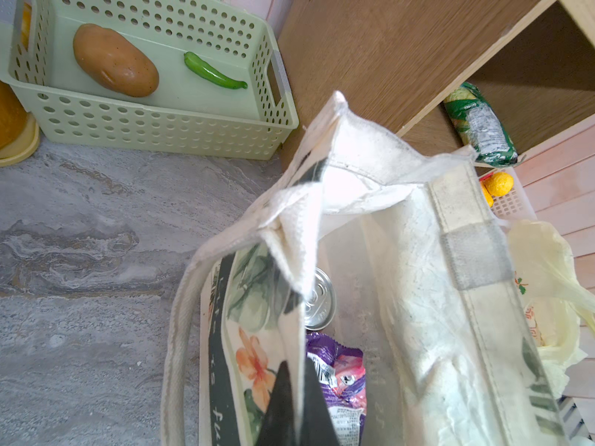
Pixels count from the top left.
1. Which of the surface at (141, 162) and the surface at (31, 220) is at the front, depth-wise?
The surface at (31, 220)
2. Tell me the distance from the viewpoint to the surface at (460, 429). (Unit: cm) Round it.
16 cm
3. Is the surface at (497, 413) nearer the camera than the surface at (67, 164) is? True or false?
True
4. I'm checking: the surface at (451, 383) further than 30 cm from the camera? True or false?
False
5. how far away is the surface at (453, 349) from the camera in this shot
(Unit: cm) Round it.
17 cm
